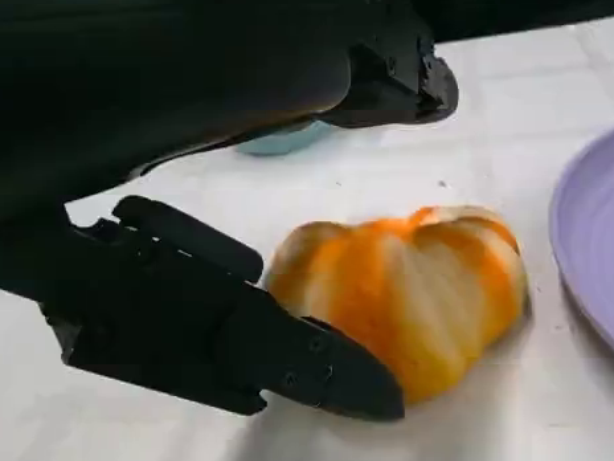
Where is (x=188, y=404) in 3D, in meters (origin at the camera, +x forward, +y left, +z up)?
(0.210, 0.047, -0.069)

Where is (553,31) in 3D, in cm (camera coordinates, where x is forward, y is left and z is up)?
(42.0, -20.7, 16.8)

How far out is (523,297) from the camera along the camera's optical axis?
0.191m

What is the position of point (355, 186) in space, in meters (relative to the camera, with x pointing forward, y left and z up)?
(0.306, -0.029, 0.026)

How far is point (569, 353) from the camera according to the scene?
0.596 ft

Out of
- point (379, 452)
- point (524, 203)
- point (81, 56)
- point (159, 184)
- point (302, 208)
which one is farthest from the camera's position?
point (159, 184)

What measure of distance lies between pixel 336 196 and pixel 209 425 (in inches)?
5.85

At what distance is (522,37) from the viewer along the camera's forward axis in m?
0.423

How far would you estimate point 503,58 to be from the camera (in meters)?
0.397

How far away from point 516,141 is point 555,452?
0.197 meters

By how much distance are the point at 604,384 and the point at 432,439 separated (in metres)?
0.062

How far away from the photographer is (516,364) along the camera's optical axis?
18.4 cm

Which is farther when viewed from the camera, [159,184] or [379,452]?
[159,184]

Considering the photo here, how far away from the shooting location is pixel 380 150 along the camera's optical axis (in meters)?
0.332

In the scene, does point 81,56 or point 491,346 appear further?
point 491,346

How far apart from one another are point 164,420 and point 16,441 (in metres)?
0.063

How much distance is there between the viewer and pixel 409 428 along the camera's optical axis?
0.176 metres

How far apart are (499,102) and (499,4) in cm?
38.3

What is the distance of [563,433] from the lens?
0.523 ft

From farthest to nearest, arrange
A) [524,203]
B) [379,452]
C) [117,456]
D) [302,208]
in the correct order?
1. [302,208]
2. [524,203]
3. [117,456]
4. [379,452]

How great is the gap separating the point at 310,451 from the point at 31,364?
5.87 inches

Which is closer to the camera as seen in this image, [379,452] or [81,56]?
[81,56]

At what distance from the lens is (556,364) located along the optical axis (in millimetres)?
179
